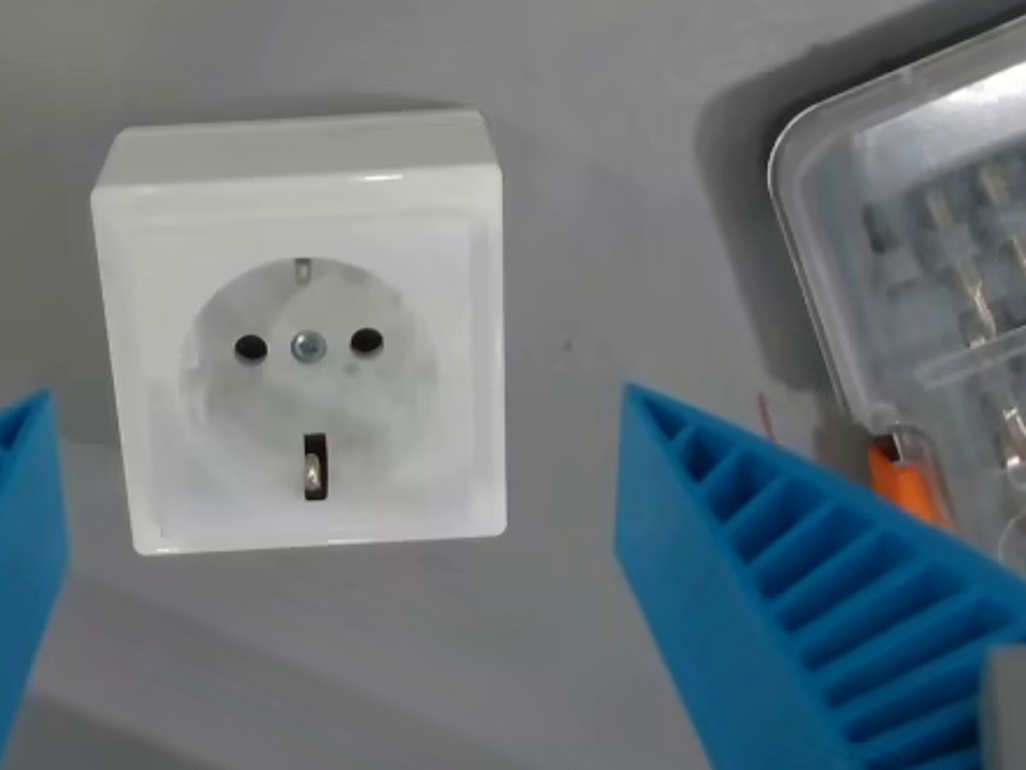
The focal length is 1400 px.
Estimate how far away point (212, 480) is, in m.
0.219
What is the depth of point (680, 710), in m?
0.293
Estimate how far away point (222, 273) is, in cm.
20.8
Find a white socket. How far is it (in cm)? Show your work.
Position in the image: (305, 268)
Endpoints: (293, 123), (317, 543)
Apparent span = sqrt((317 - 293)**2 + (543 - 123)**2) = 421 px
Physical span ~ 7.1 cm
Distance = focal length * physical span / apparent span = 1400 * 7.1 / 421 = 23.6 cm
